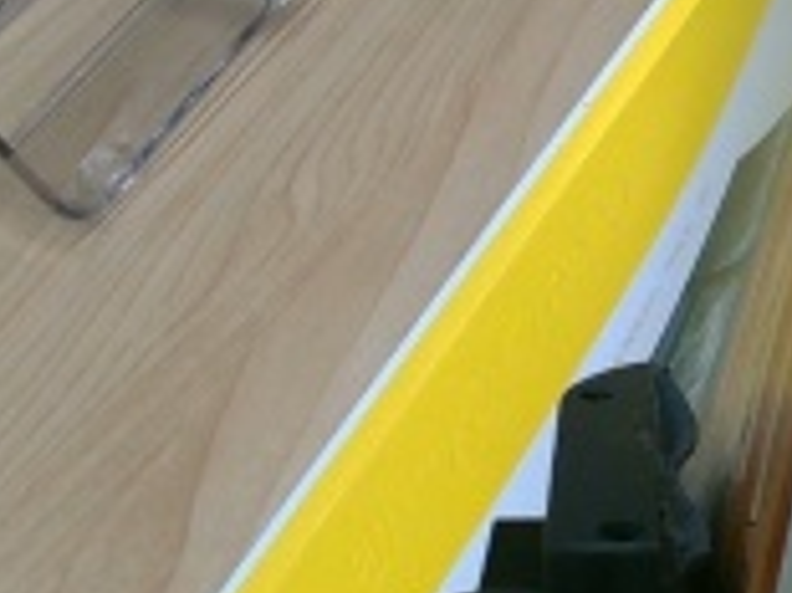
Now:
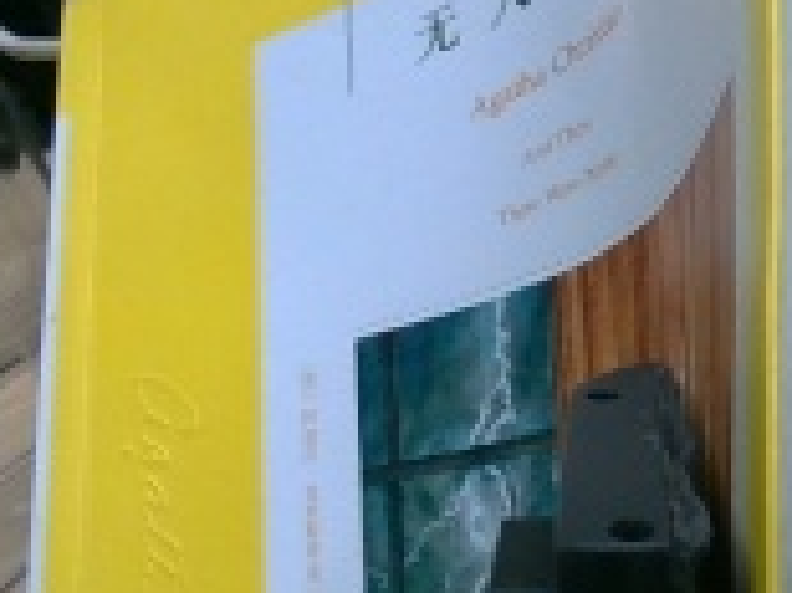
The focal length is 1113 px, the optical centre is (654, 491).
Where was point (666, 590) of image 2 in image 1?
on the gripper
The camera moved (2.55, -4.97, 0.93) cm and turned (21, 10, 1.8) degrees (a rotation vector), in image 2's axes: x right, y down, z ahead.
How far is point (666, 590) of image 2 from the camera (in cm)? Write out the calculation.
Same point in image 1: it moves with the camera, so can't triangulate
Estimated depth ≈ 8.3 cm
